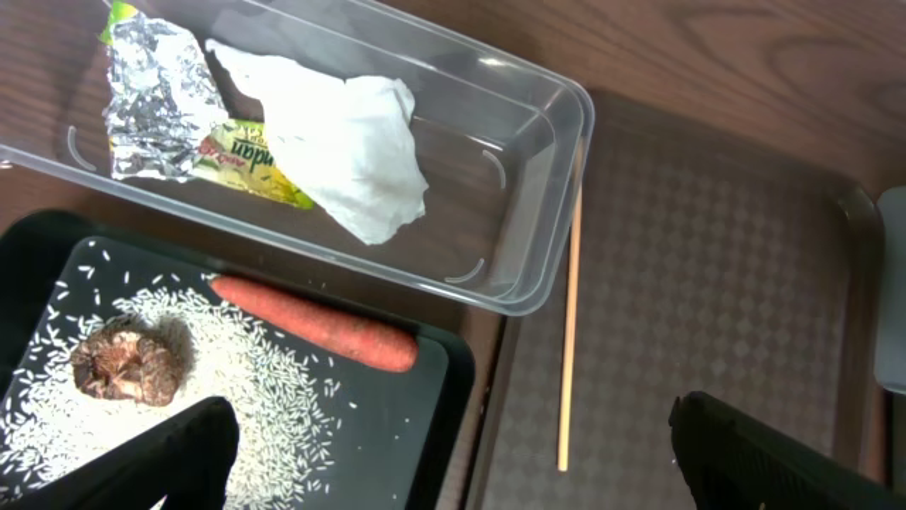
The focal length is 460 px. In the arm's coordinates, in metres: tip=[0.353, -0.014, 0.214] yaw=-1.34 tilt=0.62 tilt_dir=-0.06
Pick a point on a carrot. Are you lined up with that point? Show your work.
Carrot: pixel (357, 337)
Going straight down, the gripper lands at: (391, 350)
Error right in the picture: about -0.022 m
Error up in the picture: about 0.007 m
Picture right, in the arm's axes = (cos(yaw), sin(yaw)) = (cos(-1.34), sin(-1.34)) = (0.229, -0.973)
Picture up, in the arm's axes = (-sin(yaw), cos(yaw)) = (0.973, 0.229)
Move = error right * picture right + error up * picture up = -0.022 * (0.229, -0.973) + 0.007 * (0.973, 0.229) = (0.002, 0.023) m
Target = tip + move = (0.353, -0.014) + (0.002, 0.023) = (0.355, 0.009) m
Distance to move = sqrt(0.002^2 + 0.023^2) = 0.023 m
Lined up (within 0.02 m)? 0.023 >= 0.02, so no
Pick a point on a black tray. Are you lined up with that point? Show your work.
Black tray: pixel (46, 248)
Going straight down, the gripper lands at: (391, 350)
Error right in the picture: about -0.204 m
Error up in the picture: about 0.057 m
Picture right, in the arm's axes = (cos(yaw), sin(yaw)) = (cos(-1.34), sin(-1.34)) = (0.229, -0.973)
Picture up, in the arm's axes = (-sin(yaw), cos(yaw)) = (0.973, 0.229)
Move = error right * picture right + error up * picture up = -0.204 * (0.229, -0.973) + 0.057 * (0.973, 0.229) = (0.009, 0.212) m
Target = tip + move = (0.353, -0.014) + (0.009, 0.212) = (0.362, 0.198) m
Distance to move = sqrt(0.009^2 + 0.212^2) = 0.212 m
Lined up (within 0.02 m)? 0.212 >= 0.02, so no
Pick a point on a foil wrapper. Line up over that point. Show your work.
Foil wrapper: pixel (164, 112)
Going straight down, the gripper lands at: (391, 350)
Error right in the picture: about -0.144 m
Error up in the picture: about 0.144 m
Picture right, in the arm's axes = (cos(yaw), sin(yaw)) = (cos(-1.34), sin(-1.34)) = (0.229, -0.973)
Picture up, in the arm's axes = (-sin(yaw), cos(yaw)) = (0.973, 0.229)
Move = error right * picture right + error up * picture up = -0.144 * (0.229, -0.973) + 0.144 * (0.973, 0.229) = (0.107, 0.173) m
Target = tip + move = (0.353, -0.014) + (0.107, 0.173) = (0.460, 0.159) m
Distance to move = sqrt(0.107^2 + 0.173^2) = 0.203 m
Already lined up (within 0.02 m)? 0.203 >= 0.02, so no
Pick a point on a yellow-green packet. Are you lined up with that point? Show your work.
Yellow-green packet: pixel (234, 163)
Going straight down, the gripper lands at: (391, 350)
Error right in the picture: about -0.102 m
Error up in the picture: about 0.114 m
Picture right, in the arm's axes = (cos(yaw), sin(yaw)) = (cos(-1.34), sin(-1.34)) = (0.229, -0.973)
Picture up, in the arm's axes = (-sin(yaw), cos(yaw)) = (0.973, 0.229)
Move = error right * picture right + error up * picture up = -0.102 * (0.229, -0.973) + 0.114 * (0.973, 0.229) = (0.088, 0.125) m
Target = tip + move = (0.353, -0.014) + (0.088, 0.125) = (0.441, 0.111) m
Distance to move = sqrt(0.088^2 + 0.125^2) = 0.153 m
Lined up (within 0.02 m)? 0.153 >= 0.02, so no
